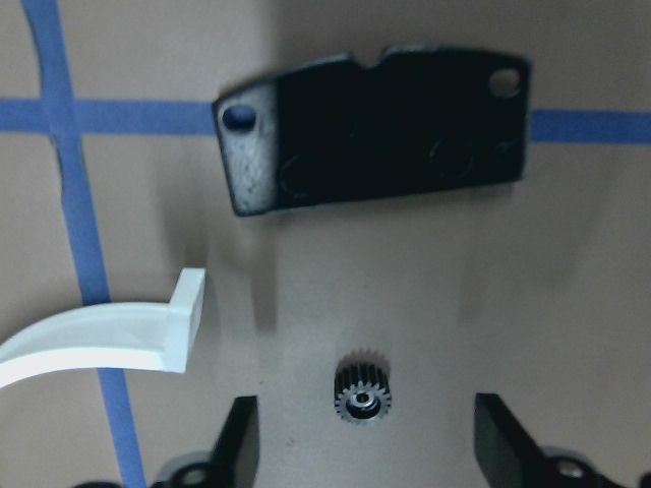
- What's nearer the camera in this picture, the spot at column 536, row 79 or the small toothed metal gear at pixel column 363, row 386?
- The spot at column 536, row 79
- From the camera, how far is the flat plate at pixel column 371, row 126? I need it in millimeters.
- About 134 mm
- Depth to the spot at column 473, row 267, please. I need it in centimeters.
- About 16.5 cm
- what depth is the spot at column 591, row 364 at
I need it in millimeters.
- About 183 mm
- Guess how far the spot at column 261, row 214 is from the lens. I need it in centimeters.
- About 14.4 cm
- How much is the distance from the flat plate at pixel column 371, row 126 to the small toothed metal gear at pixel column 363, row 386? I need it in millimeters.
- About 95 mm
